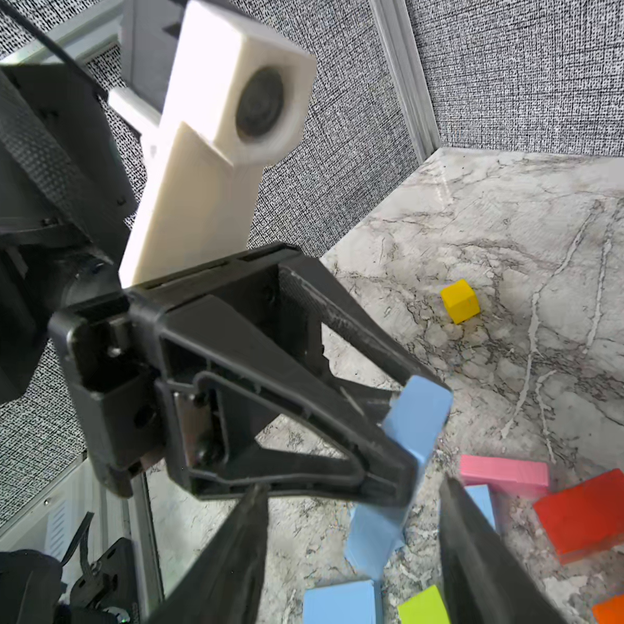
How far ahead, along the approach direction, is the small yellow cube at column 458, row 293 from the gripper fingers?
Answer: 298 millimetres along the approach axis.
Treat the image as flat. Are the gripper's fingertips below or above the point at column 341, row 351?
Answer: In the image, the gripper's fingertips are below the point at column 341, row 351.
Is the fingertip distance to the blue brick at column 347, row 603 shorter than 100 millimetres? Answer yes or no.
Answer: No.
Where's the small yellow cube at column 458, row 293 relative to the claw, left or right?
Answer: That's right.
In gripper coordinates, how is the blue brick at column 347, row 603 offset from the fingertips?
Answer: In the end effector's own frame, reaching the blue brick at column 347, row 603 takes a move of 6 millimetres left, 217 millimetres down and 78 millimetres forward.
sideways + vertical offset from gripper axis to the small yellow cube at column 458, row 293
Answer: Move the gripper 116 millimetres right and 81 millimetres down.
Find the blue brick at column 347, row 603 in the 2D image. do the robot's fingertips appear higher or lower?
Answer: In the 2D image, the robot's fingertips appear higher than the blue brick at column 347, row 603.
